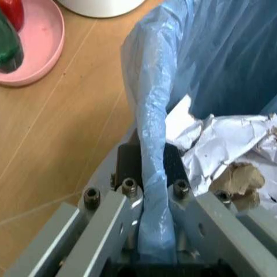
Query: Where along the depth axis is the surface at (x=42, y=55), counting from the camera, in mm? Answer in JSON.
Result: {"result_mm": 430}
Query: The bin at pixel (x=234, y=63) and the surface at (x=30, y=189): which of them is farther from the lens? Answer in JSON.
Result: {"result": "surface at (x=30, y=189)"}
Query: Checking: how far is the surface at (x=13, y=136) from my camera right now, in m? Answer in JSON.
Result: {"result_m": 0.375}
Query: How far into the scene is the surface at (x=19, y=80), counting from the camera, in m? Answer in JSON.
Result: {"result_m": 0.390}
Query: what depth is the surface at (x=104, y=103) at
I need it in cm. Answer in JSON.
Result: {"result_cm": 42.6}
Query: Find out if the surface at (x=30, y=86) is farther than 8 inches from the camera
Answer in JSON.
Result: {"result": true}
